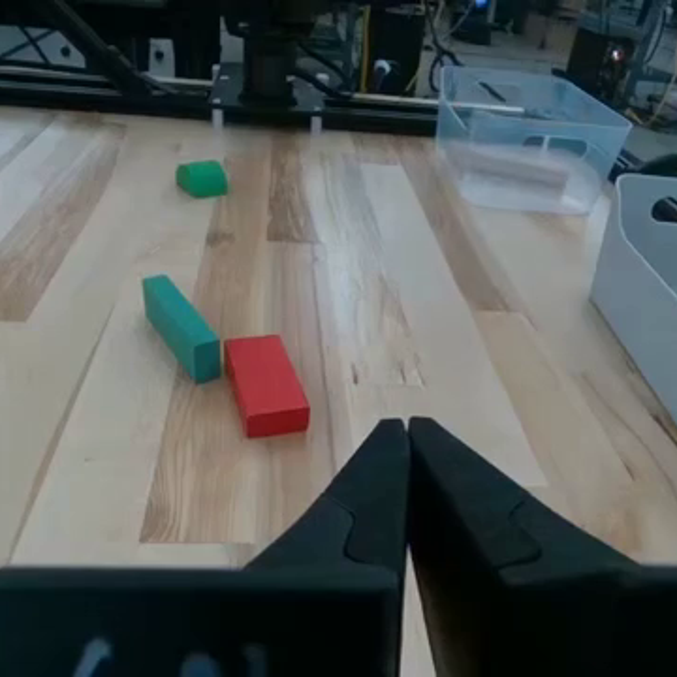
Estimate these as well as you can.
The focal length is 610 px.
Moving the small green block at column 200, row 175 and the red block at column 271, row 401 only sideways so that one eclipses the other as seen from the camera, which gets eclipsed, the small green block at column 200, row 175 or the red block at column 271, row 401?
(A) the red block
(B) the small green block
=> (B)
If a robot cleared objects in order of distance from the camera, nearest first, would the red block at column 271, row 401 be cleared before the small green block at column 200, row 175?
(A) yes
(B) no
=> (A)
